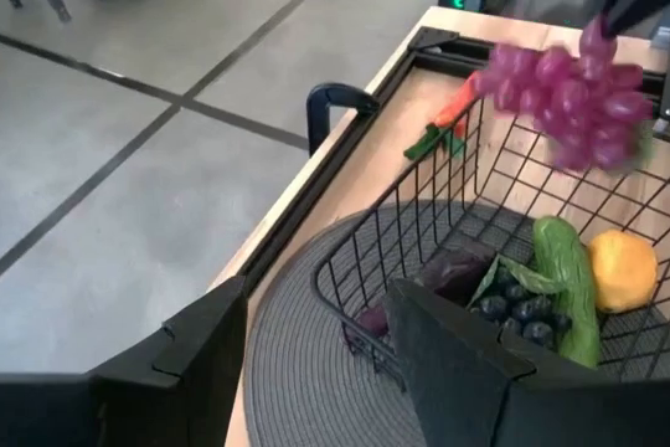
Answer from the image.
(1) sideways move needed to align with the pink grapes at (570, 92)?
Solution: 166 mm to the right
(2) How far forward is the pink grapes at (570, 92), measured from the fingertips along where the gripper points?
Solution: 166 mm
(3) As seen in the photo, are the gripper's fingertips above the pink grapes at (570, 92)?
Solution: no
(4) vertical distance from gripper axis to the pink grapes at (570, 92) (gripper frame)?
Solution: 50 mm up
